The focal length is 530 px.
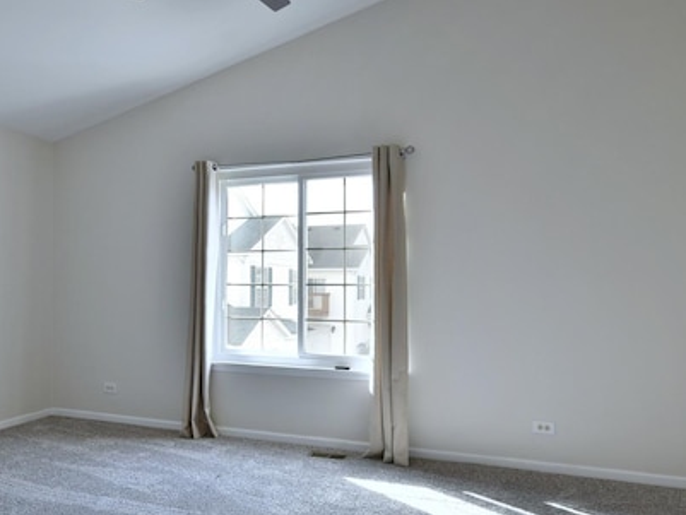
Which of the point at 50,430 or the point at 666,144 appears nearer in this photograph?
the point at 666,144

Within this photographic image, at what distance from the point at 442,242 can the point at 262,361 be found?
169 cm

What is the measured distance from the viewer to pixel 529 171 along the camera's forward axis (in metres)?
3.68

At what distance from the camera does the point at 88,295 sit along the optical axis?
456 centimetres

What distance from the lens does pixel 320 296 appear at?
163 inches

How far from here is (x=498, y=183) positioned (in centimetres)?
373

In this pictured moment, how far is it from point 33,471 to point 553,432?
3414mm

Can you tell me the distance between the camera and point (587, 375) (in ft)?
11.6

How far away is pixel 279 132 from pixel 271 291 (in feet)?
4.19

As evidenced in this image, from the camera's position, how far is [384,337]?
371cm

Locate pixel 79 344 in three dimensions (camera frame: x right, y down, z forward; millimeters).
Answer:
(-2400, 794, 4571)

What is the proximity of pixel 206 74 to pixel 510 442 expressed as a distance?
12.0ft

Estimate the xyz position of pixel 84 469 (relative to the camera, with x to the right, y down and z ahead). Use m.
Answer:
(-1.70, 1.40, 3.28)

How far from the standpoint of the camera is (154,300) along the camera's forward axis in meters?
4.37

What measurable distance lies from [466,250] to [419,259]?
1.05 ft

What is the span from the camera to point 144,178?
4476 mm

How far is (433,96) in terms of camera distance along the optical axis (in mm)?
3889

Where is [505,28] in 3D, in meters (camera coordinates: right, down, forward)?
(1.10, -1.56, 3.79)

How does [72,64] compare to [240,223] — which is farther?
[240,223]

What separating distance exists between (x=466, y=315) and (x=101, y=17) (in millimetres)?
3099

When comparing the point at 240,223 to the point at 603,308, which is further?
the point at 240,223
